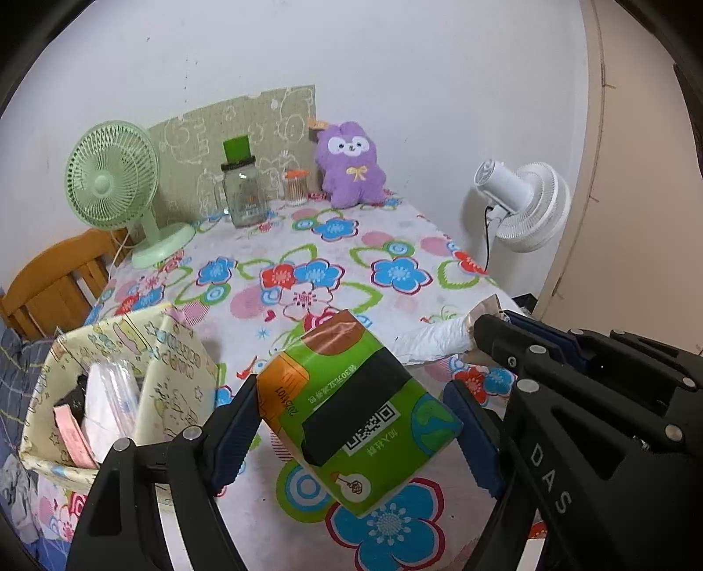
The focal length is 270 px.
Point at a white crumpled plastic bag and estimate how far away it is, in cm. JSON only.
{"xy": [433, 343], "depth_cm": 14.5}
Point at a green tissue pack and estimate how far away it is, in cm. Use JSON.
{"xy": [358, 415], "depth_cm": 9.2}
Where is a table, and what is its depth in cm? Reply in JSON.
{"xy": [396, 246], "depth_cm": 41.5}
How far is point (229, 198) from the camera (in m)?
0.47
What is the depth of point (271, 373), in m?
0.11
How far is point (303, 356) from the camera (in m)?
0.11
